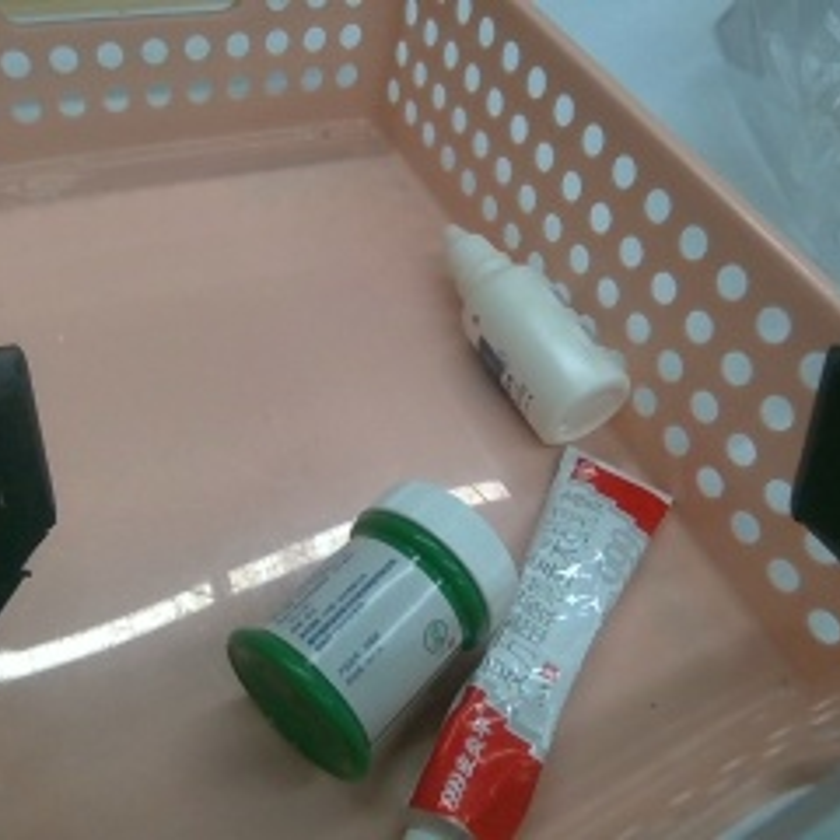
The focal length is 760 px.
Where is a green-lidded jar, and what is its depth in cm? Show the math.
Location: (379, 621)
Edge pixels: (275, 727), (483, 519)
Apparent span = √((483 − 275)² + (727 − 519)²) = 294 px
Real span ≈ 6.5 cm
Distance = focal length × real span / apparent span = 760 × 6.5 / 294 = 16.8 cm
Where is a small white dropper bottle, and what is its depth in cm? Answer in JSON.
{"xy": [537, 341], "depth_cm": 22.1}
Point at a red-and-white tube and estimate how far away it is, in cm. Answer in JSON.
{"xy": [537, 645], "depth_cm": 17.8}
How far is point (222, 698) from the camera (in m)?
0.17
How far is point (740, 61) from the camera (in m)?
0.40
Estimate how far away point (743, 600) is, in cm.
20.8
